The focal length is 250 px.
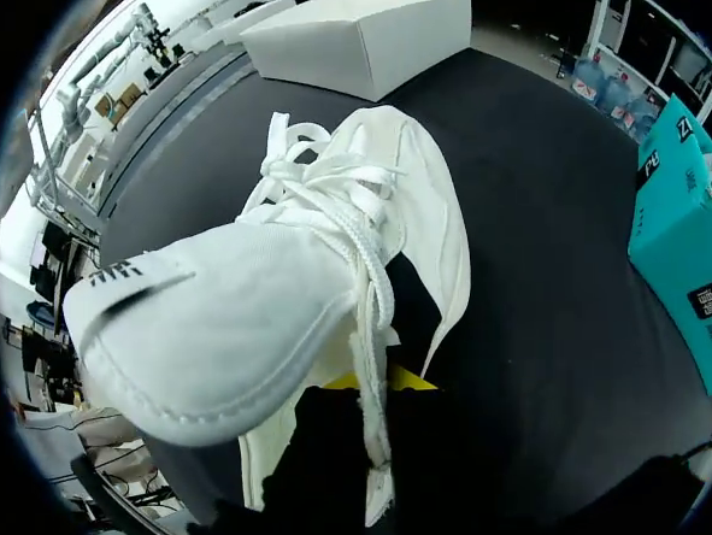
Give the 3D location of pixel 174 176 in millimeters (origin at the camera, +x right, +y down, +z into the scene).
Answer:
(-387, -188, 405)

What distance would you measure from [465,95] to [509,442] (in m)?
0.436

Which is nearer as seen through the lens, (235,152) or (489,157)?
(489,157)

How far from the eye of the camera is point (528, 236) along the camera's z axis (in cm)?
20.7

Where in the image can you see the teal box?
[688,227]

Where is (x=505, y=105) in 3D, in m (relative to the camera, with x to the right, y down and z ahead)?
(0.212, -0.242, 0.267)

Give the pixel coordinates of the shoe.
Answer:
(340, 251)

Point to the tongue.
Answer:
[195,323]

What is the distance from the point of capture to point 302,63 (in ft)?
1.061

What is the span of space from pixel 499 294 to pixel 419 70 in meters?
0.372

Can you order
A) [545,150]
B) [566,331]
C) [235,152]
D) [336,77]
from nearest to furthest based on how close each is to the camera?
[566,331]
[545,150]
[336,77]
[235,152]

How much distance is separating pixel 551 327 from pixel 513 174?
17.1 centimetres

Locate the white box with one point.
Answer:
(363, 35)

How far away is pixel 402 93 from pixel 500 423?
43.1 centimetres

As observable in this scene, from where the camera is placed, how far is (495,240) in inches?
8.44

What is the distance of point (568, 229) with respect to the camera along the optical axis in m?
0.196

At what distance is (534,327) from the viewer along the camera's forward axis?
0.180 m

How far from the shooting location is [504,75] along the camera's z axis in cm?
29.2

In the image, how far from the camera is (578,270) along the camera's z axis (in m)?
0.181

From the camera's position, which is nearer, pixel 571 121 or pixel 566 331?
pixel 566 331

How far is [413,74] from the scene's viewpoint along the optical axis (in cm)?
31.4
